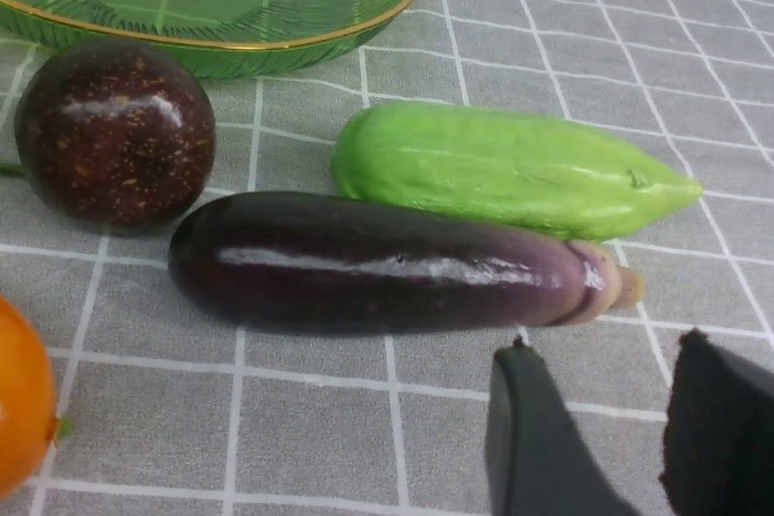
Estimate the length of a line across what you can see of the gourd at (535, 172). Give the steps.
True size ≈ 13.2 cm
Endpoints: (340, 135), (692, 203)
Apparent size = √((692 − 340)² + (203 − 135)²) = 359 px
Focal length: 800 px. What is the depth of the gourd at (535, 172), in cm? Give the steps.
Depth = focal length × true size / apparent size = 800 × 13.2 / 359 = 29.4 cm
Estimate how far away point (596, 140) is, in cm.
28.7
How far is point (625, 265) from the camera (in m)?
0.31
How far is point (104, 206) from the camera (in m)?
0.25
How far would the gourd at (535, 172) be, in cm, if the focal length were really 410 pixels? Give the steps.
Depth = focal length × true size / apparent size = 410 × 13.2 / 359 = 15.1 cm
